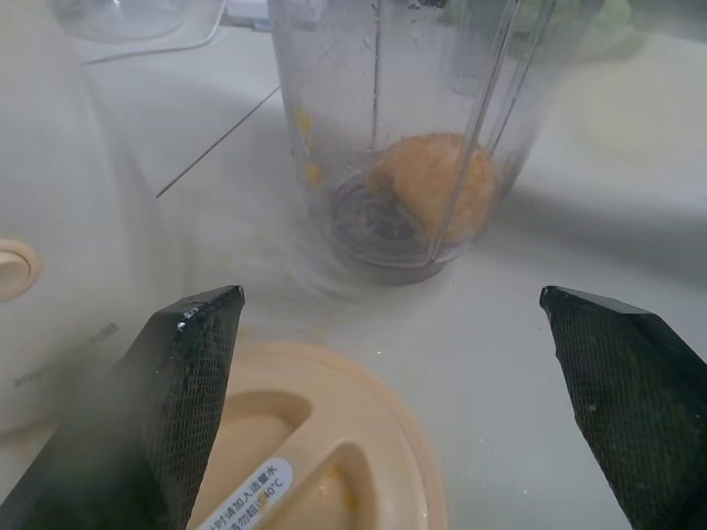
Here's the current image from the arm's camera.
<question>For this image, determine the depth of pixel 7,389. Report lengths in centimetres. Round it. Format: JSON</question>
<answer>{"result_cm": 16}</answer>
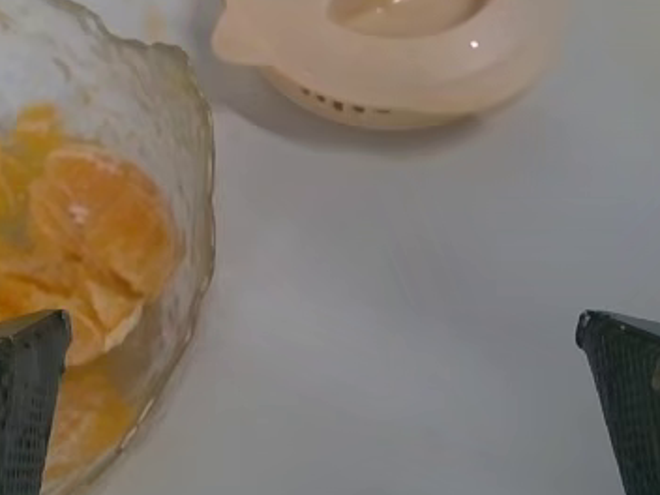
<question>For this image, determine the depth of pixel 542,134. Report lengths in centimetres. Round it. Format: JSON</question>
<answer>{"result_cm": 26}</answer>
